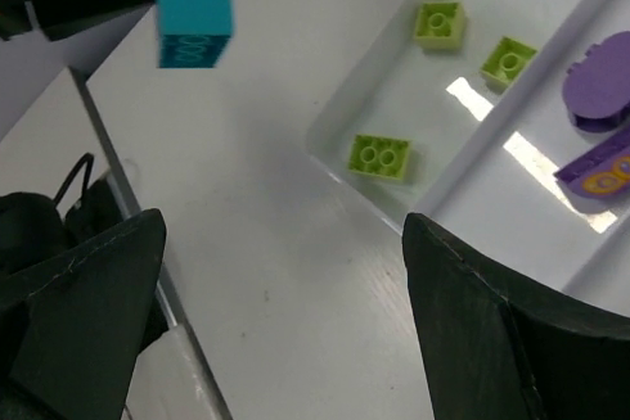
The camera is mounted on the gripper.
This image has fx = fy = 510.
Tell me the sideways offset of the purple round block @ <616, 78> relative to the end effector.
right by 19.9 centimetres
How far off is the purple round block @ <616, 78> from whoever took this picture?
about 30.8 centimetres
